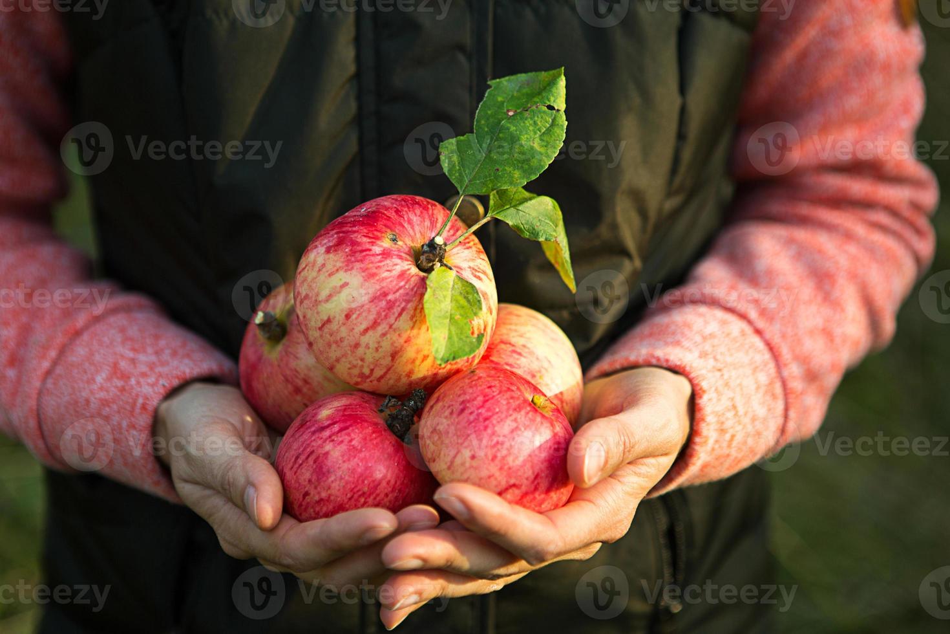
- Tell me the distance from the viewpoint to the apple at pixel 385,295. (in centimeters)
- It's roughly 40.0 cm from the lens.
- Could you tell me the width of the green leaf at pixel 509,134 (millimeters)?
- It measures about 35 mm.
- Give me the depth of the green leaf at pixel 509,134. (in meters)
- Roughly 0.407 m.
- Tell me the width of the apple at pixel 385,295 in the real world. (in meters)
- I'd put it at 0.076 m.
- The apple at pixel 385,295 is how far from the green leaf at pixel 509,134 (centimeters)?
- Somewhere around 7.7 cm.
